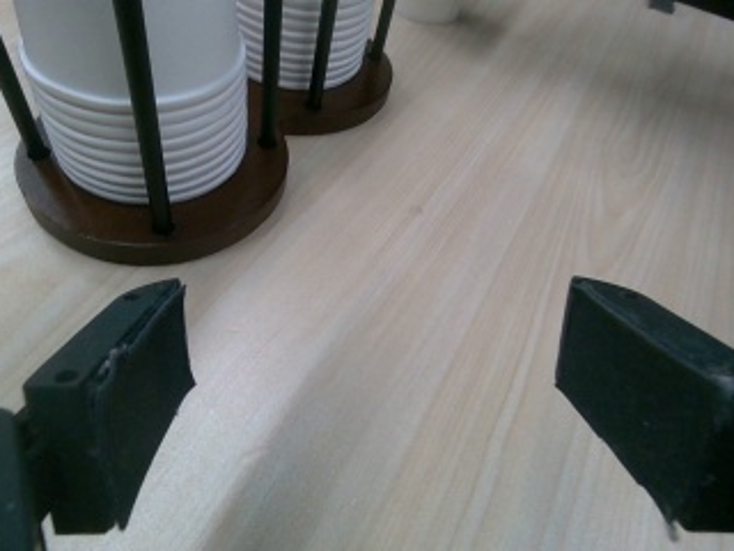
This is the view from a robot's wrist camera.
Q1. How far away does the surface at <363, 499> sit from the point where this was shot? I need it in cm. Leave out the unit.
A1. 14.4

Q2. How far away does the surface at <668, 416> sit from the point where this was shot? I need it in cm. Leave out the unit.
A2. 7.2

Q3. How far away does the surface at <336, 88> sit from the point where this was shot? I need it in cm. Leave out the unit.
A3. 25.2

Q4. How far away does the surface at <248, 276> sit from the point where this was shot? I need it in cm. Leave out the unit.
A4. 18.4

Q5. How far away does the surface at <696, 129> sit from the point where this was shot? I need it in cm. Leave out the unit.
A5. 32.2

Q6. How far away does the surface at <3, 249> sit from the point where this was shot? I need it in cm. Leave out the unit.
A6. 16.9

